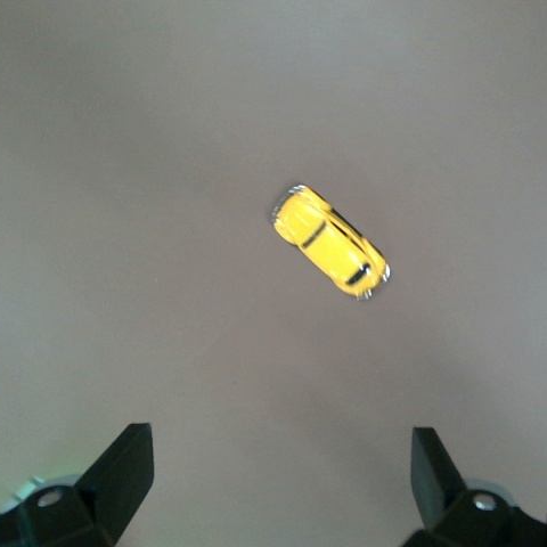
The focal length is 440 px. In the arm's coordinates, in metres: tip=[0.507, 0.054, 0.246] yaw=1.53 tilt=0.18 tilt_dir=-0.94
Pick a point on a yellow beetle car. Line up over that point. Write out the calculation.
Yellow beetle car: pixel (308, 222)
Where the gripper would land: (336, 287)
Offset right in the picture ~ -0.023 m
Offset up in the picture ~ 0.054 m
Picture right, in the arm's axes = (cos(yaw), sin(yaw)) = (cos(1.53), sin(1.53)) = (0.041, 0.999)
Picture up, in the arm's axes = (-sin(yaw), cos(yaw)) = (-0.999, 0.041)
Move = offset right * picture right + offset up * picture up = -0.023 * (0.041, 0.999) + 0.054 * (-0.999, 0.041) = (-0.055, -0.021) m
New position = tip + move = (0.507, 0.054) + (-0.055, -0.021) = (0.452, 0.033) m
Distance to move = sqrt((-0.055)**2 + (-0.021)**2) = 0.059 m
Lined up to begin with (within 0.02 m)? 0.059 >= 0.02, so no
